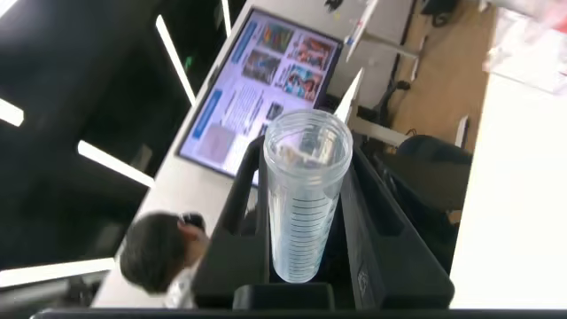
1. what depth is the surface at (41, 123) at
About 339 cm
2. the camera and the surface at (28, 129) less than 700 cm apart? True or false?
True
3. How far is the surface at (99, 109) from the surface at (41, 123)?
About 68 cm
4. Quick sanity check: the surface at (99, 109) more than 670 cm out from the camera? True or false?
False
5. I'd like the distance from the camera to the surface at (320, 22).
About 360 cm
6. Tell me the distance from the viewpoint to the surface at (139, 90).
About 427 cm
